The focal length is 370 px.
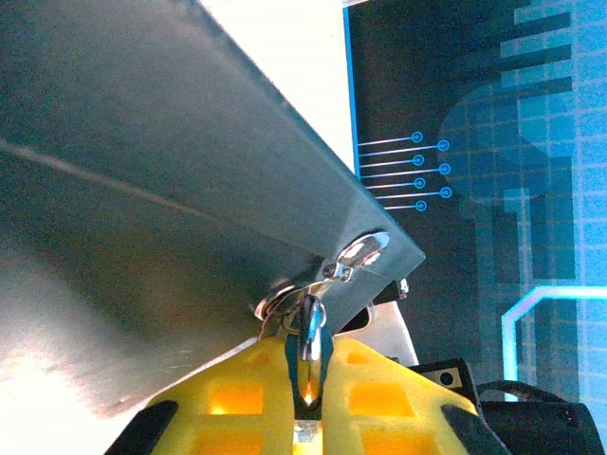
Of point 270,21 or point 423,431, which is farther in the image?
point 270,21

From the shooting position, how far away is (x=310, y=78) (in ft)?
1.384

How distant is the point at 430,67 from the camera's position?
578mm

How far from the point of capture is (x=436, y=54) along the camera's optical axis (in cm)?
57.3

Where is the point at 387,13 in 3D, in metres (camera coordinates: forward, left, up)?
(0.599, -0.137, 0.349)

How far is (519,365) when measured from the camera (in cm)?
55.7

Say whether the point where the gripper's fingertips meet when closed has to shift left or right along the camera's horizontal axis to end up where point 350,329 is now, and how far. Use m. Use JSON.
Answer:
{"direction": "right", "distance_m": 0.025}

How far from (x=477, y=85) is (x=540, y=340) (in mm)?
393

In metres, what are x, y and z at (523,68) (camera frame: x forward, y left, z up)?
(0.528, -0.318, 0.229)

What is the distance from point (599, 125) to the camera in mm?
497

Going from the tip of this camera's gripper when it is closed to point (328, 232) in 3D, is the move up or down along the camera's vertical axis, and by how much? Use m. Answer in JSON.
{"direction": "up", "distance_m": 0.033}

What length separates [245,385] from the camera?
70 millimetres

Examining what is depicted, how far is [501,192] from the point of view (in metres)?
0.551

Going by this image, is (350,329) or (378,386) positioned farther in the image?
(350,329)

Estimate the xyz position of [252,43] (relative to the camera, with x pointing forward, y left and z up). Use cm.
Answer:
(30.6, 4.2, 15.3)

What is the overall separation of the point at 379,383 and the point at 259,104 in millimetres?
55

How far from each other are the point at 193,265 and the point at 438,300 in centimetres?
59.8

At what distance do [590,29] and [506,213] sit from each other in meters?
0.265

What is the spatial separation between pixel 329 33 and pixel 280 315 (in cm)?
49.7

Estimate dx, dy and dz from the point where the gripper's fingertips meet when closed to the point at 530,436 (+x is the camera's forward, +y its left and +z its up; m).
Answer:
(0.108, -0.124, -0.081)

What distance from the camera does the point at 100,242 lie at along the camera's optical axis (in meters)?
0.047

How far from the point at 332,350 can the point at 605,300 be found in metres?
0.597

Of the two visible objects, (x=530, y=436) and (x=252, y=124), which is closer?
(x=252, y=124)

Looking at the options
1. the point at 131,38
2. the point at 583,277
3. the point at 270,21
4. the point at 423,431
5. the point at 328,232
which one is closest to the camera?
the point at 131,38

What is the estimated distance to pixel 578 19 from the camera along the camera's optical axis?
1.637 ft

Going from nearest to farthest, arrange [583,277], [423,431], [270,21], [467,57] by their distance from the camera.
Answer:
[423,431], [270,21], [583,277], [467,57]

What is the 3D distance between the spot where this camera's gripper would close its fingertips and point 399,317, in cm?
13.5
